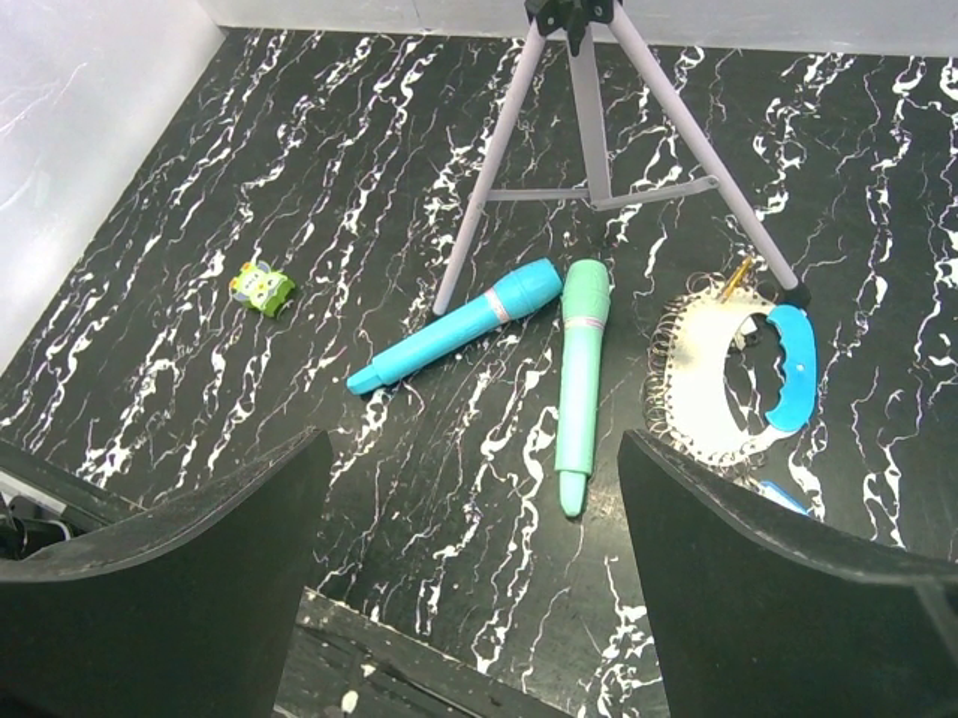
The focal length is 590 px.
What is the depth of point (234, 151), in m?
0.815
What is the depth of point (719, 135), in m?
0.621
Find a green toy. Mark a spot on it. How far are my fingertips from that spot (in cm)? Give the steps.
Where the fingertips would meet: pixel (473, 443), depth ≈ 14.9 cm
Green toy: pixel (261, 287), depth ≈ 67.6 cm
Forward = object depth − fingertip depth = 67.6 − 14.9 = 52.7 cm
Right of the fingertips ≈ -25.1 cm
Down from the fingertips ≈ -10.9 cm
Straight-line distance = √(forward² + right² + down²) = √(52.7² + (-25.1)² + (-10.9)²) = 59.4 cm
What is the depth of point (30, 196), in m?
0.782
